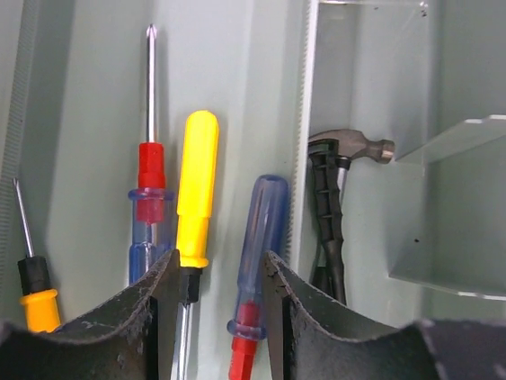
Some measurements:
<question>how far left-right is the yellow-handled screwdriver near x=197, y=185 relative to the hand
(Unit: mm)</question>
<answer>Left by 11mm</answer>
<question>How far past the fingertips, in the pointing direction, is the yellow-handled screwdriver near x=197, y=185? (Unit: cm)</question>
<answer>4.4cm</answer>
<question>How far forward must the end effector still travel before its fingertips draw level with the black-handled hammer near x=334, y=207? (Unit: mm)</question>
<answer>106mm</answer>
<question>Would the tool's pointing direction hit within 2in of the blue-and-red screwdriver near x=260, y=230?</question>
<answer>Yes</answer>
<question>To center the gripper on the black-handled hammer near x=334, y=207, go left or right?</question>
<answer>Right</answer>
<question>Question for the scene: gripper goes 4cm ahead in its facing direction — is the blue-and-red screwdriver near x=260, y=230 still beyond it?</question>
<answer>No</answer>
